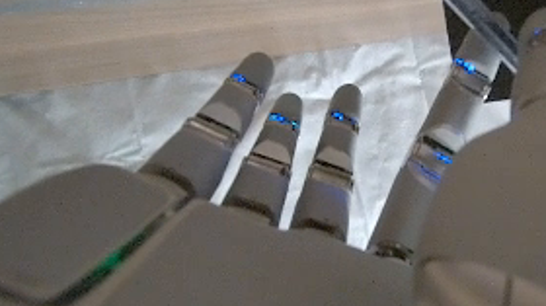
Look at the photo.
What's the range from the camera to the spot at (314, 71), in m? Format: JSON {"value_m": 0.488}
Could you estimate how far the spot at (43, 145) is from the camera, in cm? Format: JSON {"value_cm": 48.4}
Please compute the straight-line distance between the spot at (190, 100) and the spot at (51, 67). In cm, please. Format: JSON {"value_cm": 13.3}
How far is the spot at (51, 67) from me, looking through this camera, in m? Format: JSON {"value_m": 0.375}
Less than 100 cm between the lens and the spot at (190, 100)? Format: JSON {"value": true}
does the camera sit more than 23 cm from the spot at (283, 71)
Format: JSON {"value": true}
